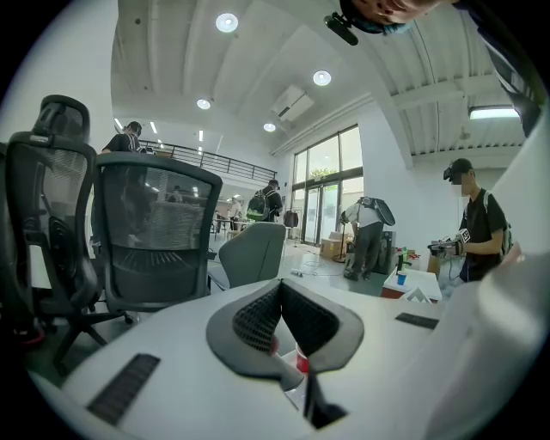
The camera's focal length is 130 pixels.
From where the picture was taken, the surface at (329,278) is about 192 centimetres away.
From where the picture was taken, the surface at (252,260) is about 67 centimetres away.
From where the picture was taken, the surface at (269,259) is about 77 centimetres away.
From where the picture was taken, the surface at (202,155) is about 437 centimetres away.
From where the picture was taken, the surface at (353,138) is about 366 centimetres away.
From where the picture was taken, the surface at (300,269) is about 224 centimetres away.
